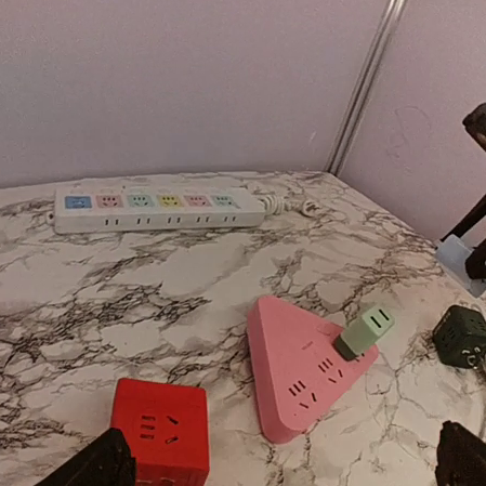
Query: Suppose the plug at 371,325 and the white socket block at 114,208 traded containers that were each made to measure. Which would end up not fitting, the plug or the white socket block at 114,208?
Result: the white socket block
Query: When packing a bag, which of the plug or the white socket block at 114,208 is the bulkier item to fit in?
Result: the white socket block
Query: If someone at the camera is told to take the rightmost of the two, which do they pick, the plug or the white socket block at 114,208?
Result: the plug
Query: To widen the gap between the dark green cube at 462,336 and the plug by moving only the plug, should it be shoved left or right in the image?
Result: left
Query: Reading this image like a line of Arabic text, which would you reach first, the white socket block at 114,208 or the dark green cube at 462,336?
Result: the dark green cube
